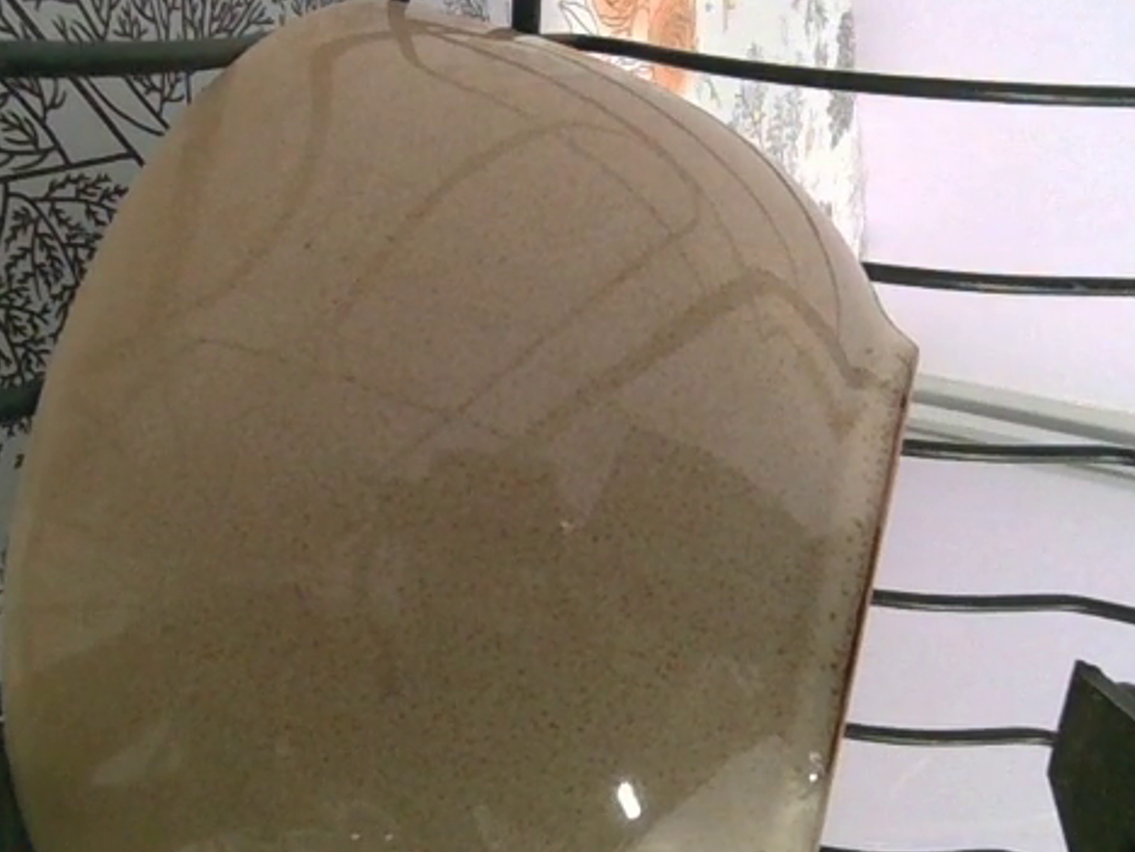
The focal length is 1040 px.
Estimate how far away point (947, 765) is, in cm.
50.7
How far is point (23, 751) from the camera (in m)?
0.08
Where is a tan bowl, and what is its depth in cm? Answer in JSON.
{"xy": [449, 498], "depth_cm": 7.5}
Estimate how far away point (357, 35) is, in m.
0.09
